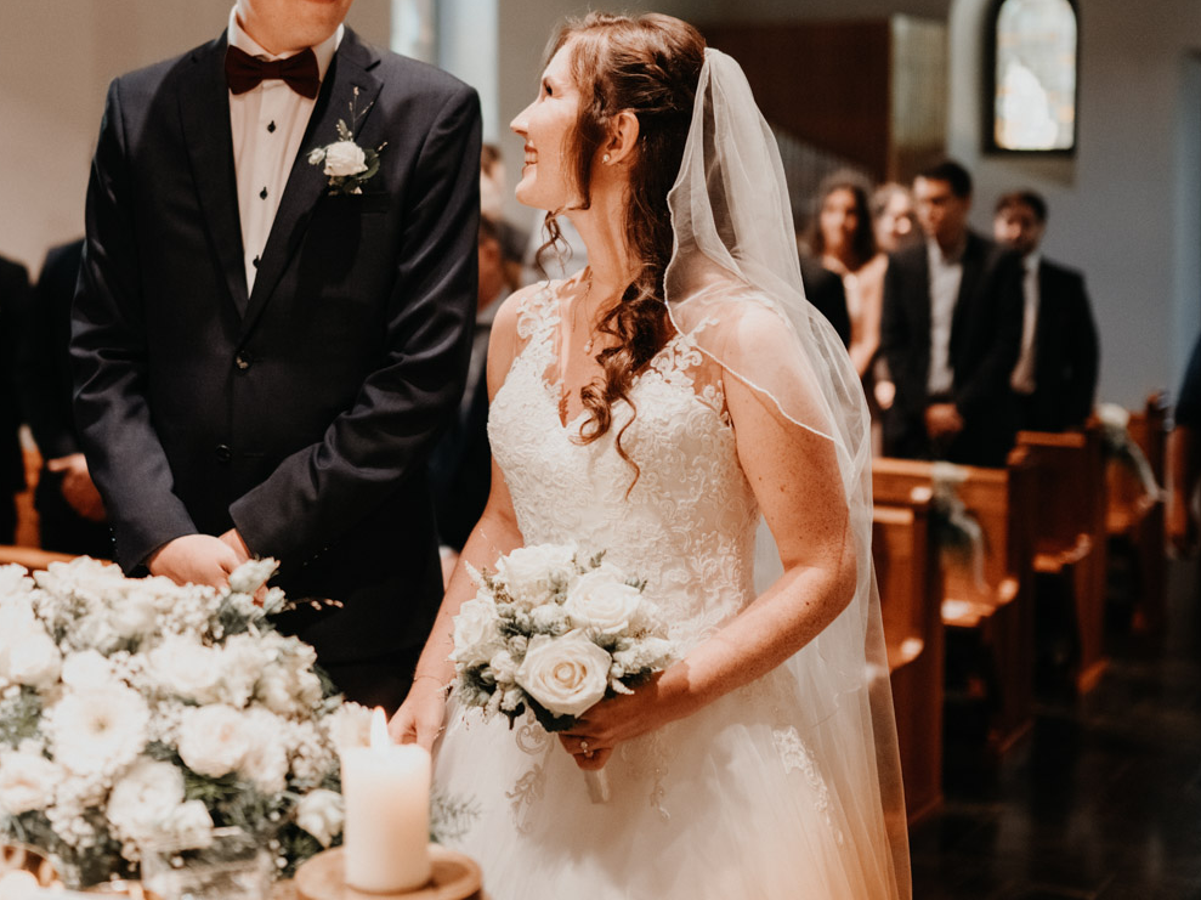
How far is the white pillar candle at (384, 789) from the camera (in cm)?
139.4
